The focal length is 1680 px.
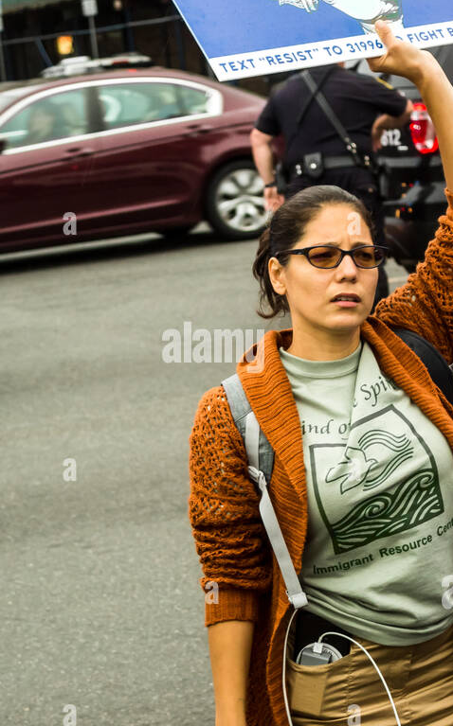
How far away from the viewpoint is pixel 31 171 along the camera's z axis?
14893 mm

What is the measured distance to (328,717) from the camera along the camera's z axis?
2917 millimetres

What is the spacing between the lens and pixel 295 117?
8651mm

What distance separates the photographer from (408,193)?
32.8 feet

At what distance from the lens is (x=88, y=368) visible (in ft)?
34.1

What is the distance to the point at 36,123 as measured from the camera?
49.6 ft

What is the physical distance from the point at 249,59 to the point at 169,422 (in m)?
5.86

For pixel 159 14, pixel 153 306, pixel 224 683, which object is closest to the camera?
pixel 224 683

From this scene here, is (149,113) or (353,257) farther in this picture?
(149,113)

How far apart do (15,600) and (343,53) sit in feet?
11.5

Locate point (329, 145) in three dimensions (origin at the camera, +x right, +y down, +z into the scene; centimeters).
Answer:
(52, -111, 859)

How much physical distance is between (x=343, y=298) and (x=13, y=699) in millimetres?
2612

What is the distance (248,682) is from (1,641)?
2.83m

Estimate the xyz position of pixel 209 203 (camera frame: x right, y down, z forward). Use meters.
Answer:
(-0.15, -1.48, 15.56)

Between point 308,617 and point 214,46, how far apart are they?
101cm

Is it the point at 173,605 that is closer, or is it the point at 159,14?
the point at 173,605

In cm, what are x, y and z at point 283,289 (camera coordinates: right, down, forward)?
(11, -14, 313)

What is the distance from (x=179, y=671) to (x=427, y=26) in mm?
2719

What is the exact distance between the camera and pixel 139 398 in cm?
939

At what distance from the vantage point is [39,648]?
5.57 meters

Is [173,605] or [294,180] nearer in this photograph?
[173,605]

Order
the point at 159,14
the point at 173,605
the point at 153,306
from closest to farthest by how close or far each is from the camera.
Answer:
the point at 173,605 < the point at 153,306 < the point at 159,14

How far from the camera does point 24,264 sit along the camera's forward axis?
632 inches
